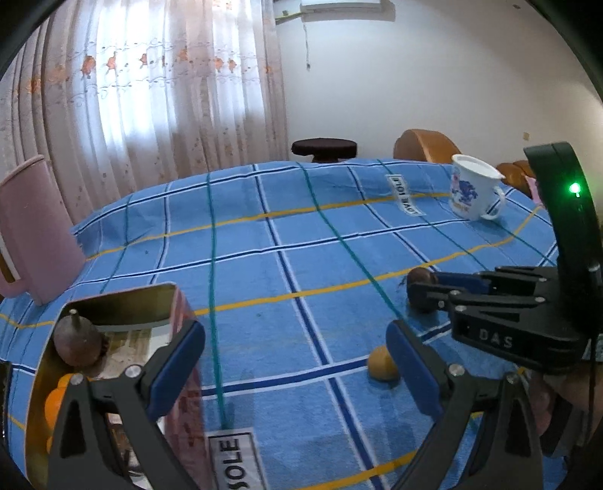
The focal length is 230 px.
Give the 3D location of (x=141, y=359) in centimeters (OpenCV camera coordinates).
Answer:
(-13.0, 8.7, 15.1)

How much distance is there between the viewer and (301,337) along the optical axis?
0.561ft

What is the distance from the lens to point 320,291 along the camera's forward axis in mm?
211

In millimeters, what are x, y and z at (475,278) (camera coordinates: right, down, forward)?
(141, 16, 139)

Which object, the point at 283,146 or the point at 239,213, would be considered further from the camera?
the point at 283,146

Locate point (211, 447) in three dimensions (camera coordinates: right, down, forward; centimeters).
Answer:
(-5.3, 12.0, 10.2)

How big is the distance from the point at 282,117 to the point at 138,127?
5.238 feet

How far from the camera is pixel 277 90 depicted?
1844 millimetres

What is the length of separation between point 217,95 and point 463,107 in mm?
2348

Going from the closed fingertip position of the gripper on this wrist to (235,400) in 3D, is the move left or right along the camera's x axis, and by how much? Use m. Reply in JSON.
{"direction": "left", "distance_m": 0.040}

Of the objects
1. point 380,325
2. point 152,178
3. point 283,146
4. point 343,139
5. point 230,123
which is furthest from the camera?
point 283,146

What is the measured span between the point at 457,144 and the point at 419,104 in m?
0.600

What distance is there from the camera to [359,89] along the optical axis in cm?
181.8

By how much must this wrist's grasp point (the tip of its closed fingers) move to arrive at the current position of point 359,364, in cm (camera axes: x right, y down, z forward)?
(4.7, 4.2, 1.9)

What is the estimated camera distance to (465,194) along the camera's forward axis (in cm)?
30.0

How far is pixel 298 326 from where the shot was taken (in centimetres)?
18.0

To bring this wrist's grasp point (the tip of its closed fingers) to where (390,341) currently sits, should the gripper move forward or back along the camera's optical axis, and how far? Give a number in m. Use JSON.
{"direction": "back", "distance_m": 0.028}

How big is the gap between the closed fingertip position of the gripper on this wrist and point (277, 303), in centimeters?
7.3

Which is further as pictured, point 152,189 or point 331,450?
point 152,189

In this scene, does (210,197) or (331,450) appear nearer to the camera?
(331,450)

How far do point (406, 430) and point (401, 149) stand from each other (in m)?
1.904

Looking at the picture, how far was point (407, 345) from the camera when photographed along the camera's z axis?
85 mm

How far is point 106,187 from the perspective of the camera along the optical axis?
70.5cm

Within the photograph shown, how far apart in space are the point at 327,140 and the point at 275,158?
0.545 meters

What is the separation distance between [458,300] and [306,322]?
0.117m

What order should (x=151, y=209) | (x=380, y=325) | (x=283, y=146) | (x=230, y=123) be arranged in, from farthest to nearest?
(x=283, y=146), (x=230, y=123), (x=151, y=209), (x=380, y=325)

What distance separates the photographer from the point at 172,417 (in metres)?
0.083
